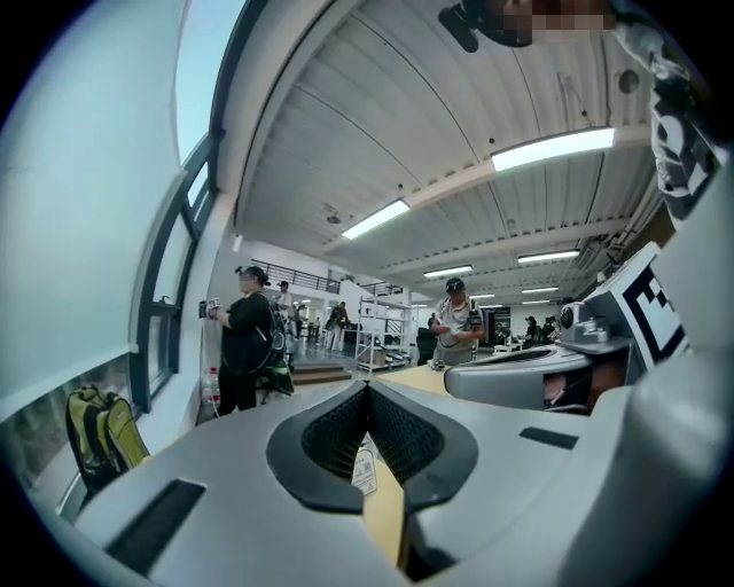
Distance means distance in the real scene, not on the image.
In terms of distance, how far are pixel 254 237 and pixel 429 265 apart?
3932 mm

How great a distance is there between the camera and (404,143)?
53.55 inches

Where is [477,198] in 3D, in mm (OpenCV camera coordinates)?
(1524, -1356, 1931)

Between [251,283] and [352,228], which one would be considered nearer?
[251,283]

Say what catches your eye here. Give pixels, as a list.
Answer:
- card stand [364, 467]

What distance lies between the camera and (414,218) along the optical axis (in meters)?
2.60

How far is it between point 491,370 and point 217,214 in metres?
2.63

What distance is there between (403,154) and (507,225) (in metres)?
2.15

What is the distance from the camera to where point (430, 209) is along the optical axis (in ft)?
7.60

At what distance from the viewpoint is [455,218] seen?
2.43 metres

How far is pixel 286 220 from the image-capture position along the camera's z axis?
2.85 m

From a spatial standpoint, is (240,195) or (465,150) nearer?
(465,150)

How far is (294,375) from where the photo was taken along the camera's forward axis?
2.73 meters

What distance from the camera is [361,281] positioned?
6.09 m

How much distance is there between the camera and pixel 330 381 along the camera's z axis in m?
3.02

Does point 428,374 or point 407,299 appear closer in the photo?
point 428,374

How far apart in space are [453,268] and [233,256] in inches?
155.49

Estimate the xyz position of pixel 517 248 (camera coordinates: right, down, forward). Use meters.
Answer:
(2.886, -0.956, 2.606)
